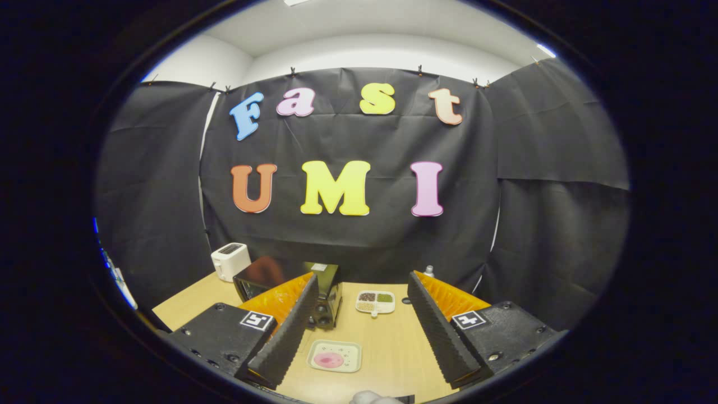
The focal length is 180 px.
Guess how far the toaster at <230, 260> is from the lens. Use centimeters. 67.5
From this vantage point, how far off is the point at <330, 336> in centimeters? 45.0
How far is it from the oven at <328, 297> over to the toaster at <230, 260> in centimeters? 58.4
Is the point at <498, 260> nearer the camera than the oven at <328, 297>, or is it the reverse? oven at <328, 297>
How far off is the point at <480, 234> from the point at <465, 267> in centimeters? 24.1
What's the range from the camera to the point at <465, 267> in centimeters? 86.2
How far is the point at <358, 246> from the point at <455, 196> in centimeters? 59.8
